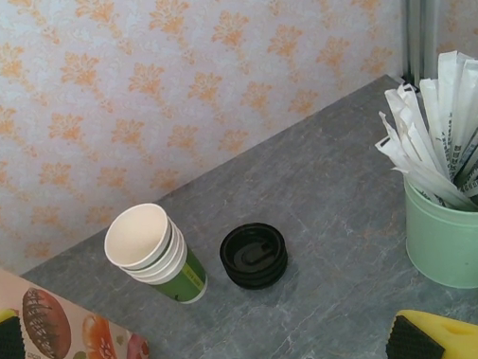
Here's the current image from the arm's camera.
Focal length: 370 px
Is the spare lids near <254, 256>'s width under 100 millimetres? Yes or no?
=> Yes.
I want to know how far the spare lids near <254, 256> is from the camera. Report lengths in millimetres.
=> 516
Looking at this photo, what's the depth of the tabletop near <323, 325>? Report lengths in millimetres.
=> 455
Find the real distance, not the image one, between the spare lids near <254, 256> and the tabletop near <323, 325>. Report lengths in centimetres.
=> 12.4
